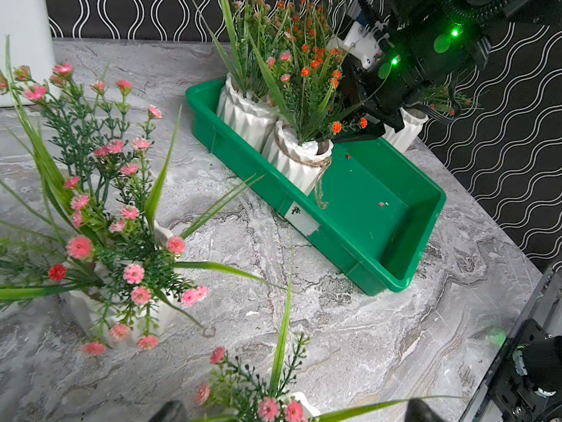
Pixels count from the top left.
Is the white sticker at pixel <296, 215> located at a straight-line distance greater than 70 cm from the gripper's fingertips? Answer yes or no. no
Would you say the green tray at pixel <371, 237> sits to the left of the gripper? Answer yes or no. no
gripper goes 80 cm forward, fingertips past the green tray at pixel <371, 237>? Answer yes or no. yes
